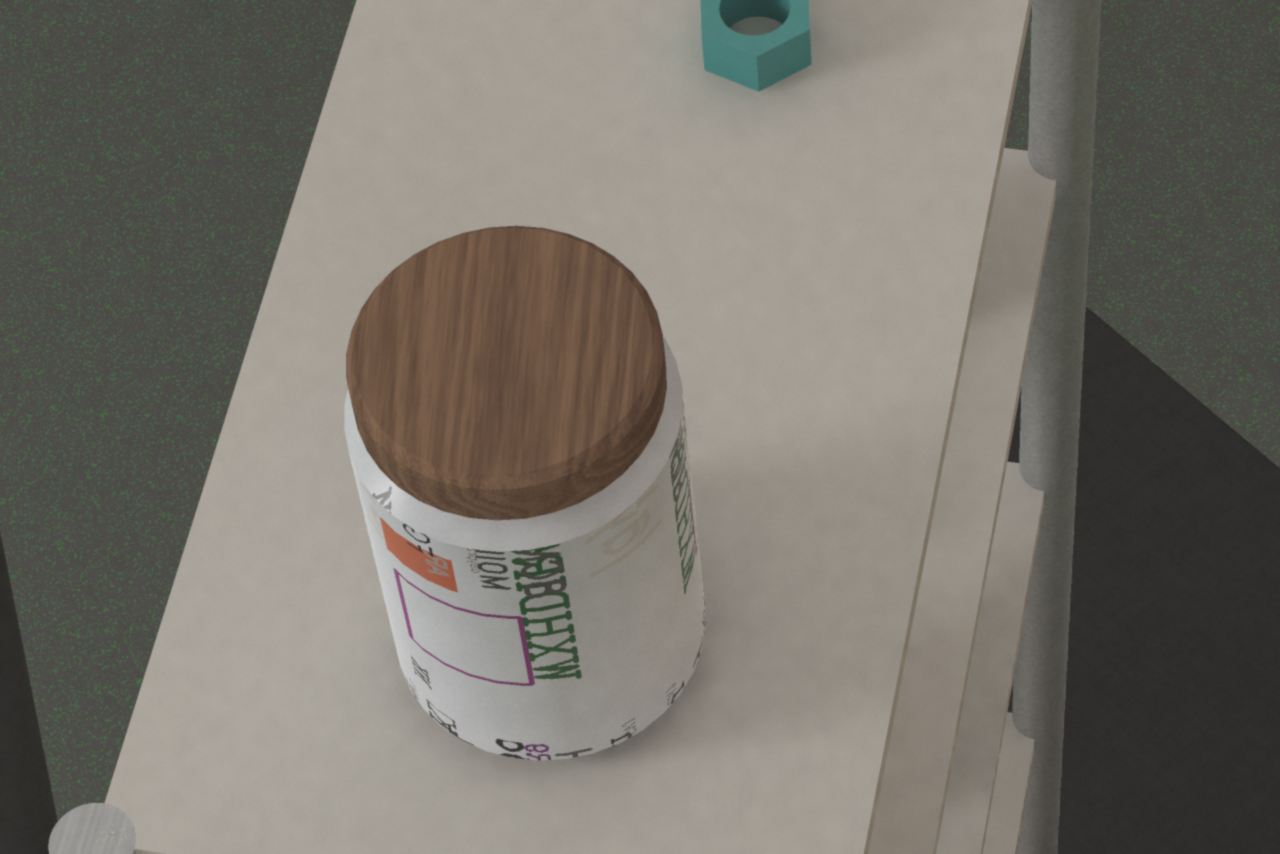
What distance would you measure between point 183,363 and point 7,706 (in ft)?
5.25

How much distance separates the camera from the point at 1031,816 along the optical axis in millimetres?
1424

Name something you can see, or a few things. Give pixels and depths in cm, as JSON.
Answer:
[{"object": "nut", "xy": [758, 51], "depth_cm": 89.9}]

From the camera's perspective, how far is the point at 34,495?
266.2 cm

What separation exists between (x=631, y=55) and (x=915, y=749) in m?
0.20

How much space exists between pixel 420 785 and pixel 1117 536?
848 mm

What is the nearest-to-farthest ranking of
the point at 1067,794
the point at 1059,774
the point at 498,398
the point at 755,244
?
1. the point at 498,398
2. the point at 755,244
3. the point at 1059,774
4. the point at 1067,794

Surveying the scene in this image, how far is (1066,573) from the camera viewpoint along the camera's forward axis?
1.28m

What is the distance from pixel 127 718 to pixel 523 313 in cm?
185.7

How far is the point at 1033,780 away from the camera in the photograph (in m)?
1.40

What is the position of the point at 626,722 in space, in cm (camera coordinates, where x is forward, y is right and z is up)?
(80.4, -0.3, -6.2)

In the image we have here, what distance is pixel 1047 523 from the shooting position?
4.106 ft

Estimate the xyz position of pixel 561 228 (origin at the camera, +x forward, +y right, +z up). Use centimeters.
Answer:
(89.1, -1.8, 4.6)

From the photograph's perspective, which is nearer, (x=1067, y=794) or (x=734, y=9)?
(x=734, y=9)

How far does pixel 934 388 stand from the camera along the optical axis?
86.0 cm

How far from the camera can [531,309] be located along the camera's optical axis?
0.74m

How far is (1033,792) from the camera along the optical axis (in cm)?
140.8

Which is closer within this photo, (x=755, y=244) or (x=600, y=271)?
(x=600, y=271)
